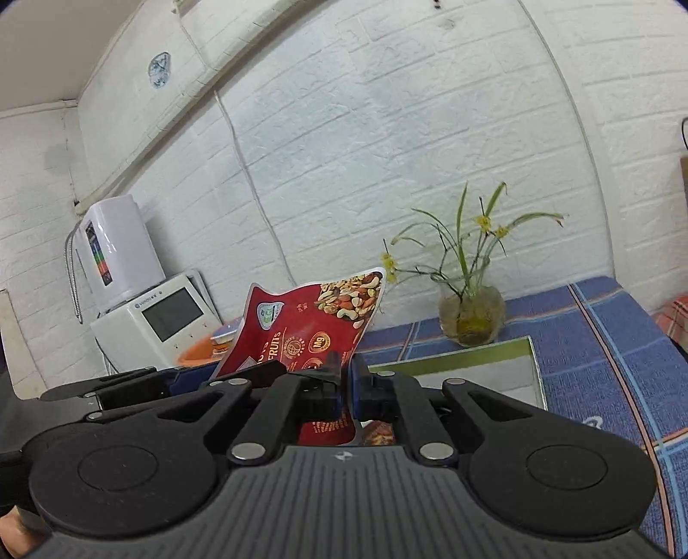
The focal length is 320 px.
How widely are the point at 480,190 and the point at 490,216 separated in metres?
0.05

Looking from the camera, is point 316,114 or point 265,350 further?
point 316,114

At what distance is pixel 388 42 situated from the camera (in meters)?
0.47

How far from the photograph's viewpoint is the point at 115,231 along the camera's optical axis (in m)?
0.68

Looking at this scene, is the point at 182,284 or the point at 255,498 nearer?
the point at 255,498

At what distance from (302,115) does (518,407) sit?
0.65 m

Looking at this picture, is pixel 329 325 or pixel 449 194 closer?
pixel 329 325

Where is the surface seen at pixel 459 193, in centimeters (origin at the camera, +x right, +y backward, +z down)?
(20.0, -52.9, -15.7)

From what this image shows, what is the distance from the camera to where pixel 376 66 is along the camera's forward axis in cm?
49.3

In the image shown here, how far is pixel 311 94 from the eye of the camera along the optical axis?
559 mm

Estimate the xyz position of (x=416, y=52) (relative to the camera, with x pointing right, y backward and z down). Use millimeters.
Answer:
(125, -457, -411)

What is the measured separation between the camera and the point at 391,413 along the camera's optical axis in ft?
0.28

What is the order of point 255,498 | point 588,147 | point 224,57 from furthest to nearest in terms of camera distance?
point 224,57, point 588,147, point 255,498

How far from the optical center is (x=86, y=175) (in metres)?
0.94

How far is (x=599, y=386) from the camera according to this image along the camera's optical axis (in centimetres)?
25.9

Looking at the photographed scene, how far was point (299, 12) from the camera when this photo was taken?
0.49 m

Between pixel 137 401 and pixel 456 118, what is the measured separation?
1.892 ft

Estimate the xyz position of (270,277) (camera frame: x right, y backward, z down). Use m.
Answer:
(-0.182, -0.757, -0.011)

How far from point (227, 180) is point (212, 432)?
748 millimetres

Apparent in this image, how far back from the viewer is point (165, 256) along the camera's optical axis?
897 mm

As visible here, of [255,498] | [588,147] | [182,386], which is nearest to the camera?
[255,498]

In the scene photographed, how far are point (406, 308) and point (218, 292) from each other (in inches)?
20.61

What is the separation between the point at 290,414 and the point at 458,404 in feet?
0.14
